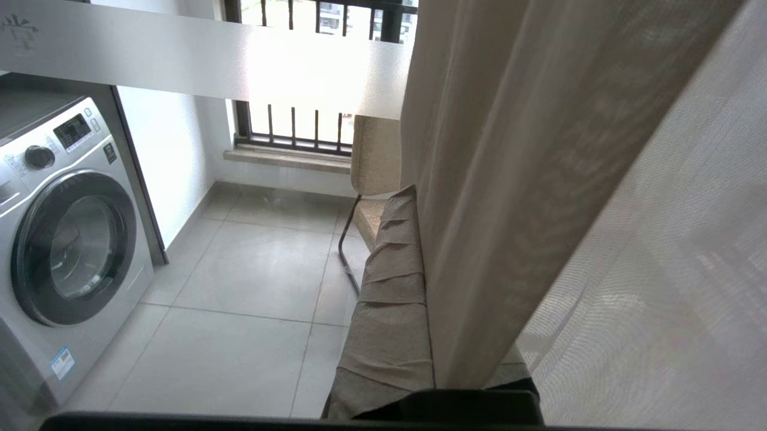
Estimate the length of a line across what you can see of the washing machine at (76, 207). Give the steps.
Physical size ≈ 89.0 cm
Edge pixels: (76, 96), (76, 386)
Size in the image = 386 - 96 = 290 px
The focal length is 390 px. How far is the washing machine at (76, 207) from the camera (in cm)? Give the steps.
Depth = focal length * physical size / size in the image = 390 * 89.0 / 290 = 119.7 cm
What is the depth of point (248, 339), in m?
1.463
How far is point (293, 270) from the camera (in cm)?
173.6
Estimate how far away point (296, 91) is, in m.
0.356
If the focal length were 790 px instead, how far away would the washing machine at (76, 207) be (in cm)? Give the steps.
Depth = focal length * physical size / size in the image = 790 * 89.0 / 290 = 242.4 cm
